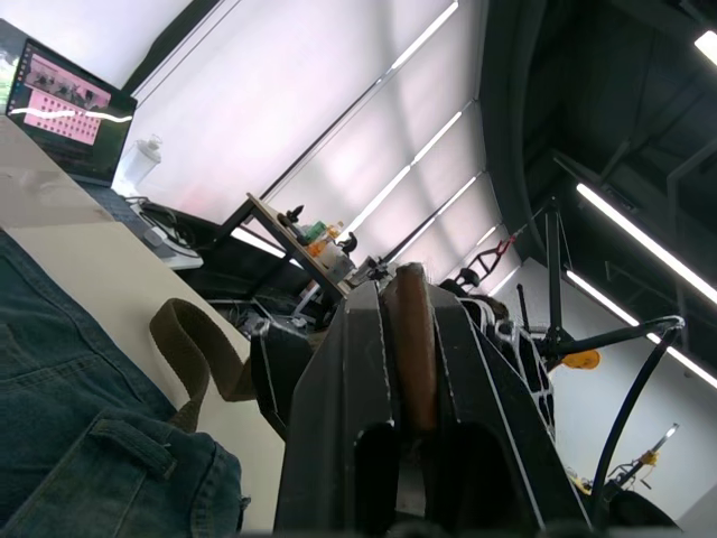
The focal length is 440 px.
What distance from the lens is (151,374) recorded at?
0.364 metres

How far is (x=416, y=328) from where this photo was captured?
7.0 centimetres

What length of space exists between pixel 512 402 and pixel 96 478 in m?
0.247

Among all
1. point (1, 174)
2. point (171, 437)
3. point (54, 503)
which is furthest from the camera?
point (1, 174)

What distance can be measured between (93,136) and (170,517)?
994 millimetres

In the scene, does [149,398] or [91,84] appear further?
[91,84]

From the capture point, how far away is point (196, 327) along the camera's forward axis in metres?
0.442

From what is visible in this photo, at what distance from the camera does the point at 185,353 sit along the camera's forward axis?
38.0 cm

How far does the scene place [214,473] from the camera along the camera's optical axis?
0.278m

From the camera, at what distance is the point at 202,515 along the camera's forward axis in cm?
24.7

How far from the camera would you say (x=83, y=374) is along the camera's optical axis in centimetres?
29.7

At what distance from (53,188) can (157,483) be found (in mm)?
400

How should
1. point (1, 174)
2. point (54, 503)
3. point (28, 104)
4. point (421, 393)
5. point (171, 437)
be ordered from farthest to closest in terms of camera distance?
1. point (28, 104)
2. point (1, 174)
3. point (171, 437)
4. point (54, 503)
5. point (421, 393)

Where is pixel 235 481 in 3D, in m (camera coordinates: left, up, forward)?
(0.081, -0.140, 0.286)

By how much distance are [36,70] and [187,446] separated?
824 millimetres

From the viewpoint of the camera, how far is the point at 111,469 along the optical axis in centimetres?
24.0

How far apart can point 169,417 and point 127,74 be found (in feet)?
4.118

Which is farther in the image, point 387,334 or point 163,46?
point 163,46

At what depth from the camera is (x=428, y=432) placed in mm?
62

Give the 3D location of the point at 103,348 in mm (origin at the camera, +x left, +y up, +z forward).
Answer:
(197, -62, 336)

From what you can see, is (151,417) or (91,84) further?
(91,84)

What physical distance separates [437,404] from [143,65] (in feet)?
4.951

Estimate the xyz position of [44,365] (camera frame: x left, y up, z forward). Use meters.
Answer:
(0.199, -0.063, 0.275)
